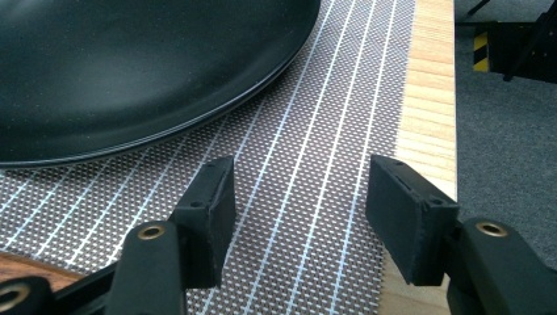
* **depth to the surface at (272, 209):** 11.5 centimetres
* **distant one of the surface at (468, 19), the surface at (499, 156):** the surface at (468, 19)
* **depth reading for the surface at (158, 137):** 10.4 centimetres
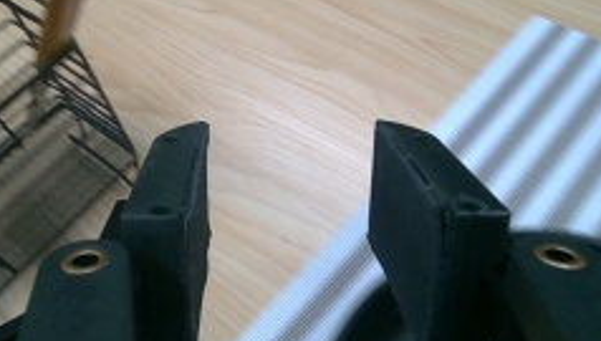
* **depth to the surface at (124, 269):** 6.6 centimetres
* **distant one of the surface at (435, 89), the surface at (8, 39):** the surface at (8, 39)
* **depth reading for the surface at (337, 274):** 30.9 centimetres
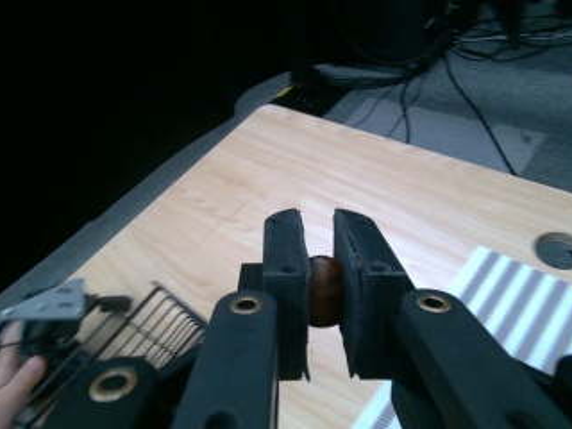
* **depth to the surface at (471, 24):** 176.6 centimetres
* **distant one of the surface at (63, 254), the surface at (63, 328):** the surface at (63, 254)
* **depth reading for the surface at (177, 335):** 48.5 centimetres
